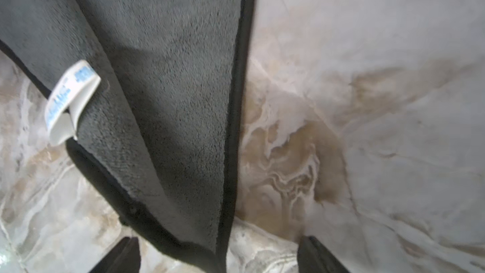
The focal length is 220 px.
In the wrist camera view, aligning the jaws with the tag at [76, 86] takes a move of 7 centimetres left and 5 centimetres up.
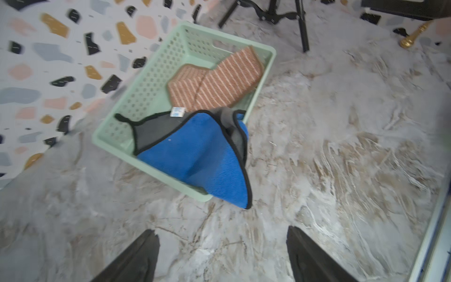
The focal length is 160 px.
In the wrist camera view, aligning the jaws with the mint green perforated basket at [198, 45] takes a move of 7 centimetres left and 12 centimetres up.
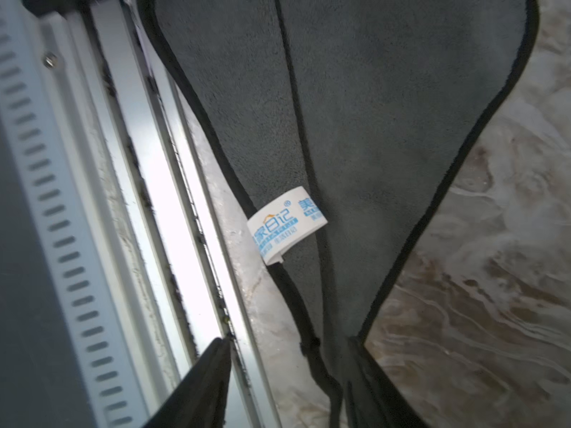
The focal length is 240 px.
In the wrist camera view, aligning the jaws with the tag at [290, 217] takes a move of 0 centimetres right and 2 centimetres up.
